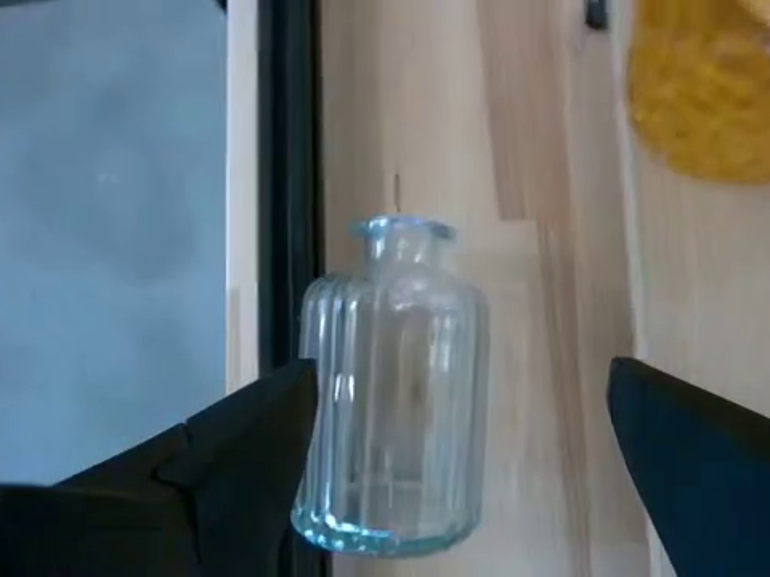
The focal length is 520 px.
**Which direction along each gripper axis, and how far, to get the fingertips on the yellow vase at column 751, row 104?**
Right by 0.057 m, then up by 0.056 m, then forward by 0.016 m.

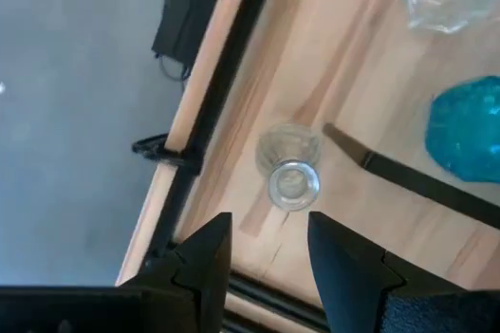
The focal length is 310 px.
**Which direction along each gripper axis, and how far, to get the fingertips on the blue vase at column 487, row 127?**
Right by 0.133 m, then up by 0.019 m, then forward by 0.083 m.

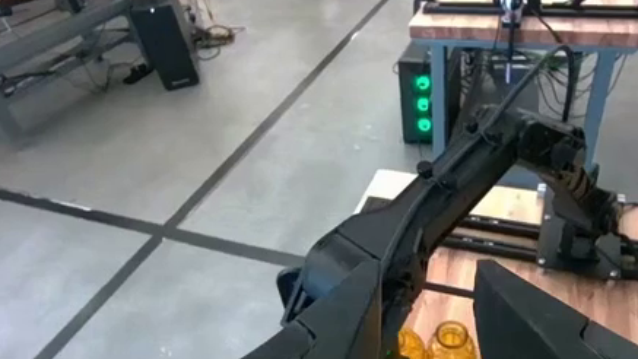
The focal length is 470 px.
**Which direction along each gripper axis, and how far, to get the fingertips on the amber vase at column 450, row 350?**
Right by 0.054 m, then down by 0.272 m, then forward by 0.329 m.

